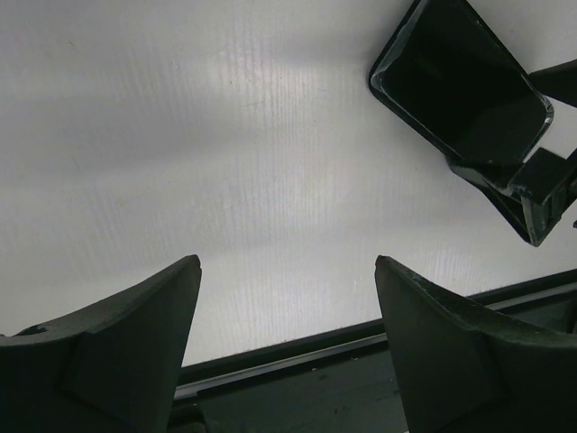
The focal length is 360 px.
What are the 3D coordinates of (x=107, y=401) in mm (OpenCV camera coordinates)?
(-40, 39, 77)

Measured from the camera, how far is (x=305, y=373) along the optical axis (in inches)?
12.29

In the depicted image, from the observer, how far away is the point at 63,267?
0.704ft

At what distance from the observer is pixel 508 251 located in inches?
12.98

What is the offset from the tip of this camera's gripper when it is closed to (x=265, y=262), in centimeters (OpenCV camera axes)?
(-1.7, 1.2, 10.6)

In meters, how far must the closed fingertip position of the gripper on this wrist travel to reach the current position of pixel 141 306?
0.068

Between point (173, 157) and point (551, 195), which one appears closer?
point (551, 195)

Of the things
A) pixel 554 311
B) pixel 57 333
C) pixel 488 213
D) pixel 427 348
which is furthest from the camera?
pixel 554 311

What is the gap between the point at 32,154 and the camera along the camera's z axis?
0.186 meters

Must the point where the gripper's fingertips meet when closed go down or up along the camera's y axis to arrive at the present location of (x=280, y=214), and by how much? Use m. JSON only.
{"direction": "up", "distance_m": 0.022}

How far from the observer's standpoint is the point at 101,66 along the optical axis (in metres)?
0.179

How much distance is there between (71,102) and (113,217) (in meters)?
0.067

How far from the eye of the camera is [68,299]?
0.224 metres

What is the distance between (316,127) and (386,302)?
130 millimetres

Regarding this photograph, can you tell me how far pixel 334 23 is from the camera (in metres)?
0.203

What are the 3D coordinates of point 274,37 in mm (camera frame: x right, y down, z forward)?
(-10, -103, 197)

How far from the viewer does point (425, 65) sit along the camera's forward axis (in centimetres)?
22.0

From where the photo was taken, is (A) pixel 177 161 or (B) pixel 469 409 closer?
(B) pixel 469 409

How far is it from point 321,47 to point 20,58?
15.5cm

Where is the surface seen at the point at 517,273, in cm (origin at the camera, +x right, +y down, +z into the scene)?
(22.4, 5.1, 34.7)

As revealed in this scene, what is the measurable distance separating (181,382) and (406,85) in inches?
10.66

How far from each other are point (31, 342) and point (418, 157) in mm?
250

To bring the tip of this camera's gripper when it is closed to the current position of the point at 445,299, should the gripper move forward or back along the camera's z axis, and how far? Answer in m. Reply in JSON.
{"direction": "back", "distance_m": 0.055}

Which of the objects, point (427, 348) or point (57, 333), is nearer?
point (57, 333)

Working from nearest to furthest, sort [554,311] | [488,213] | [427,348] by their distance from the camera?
[427,348]
[488,213]
[554,311]

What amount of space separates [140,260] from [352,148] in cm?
15.8

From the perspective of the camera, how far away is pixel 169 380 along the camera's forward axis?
11.5 centimetres
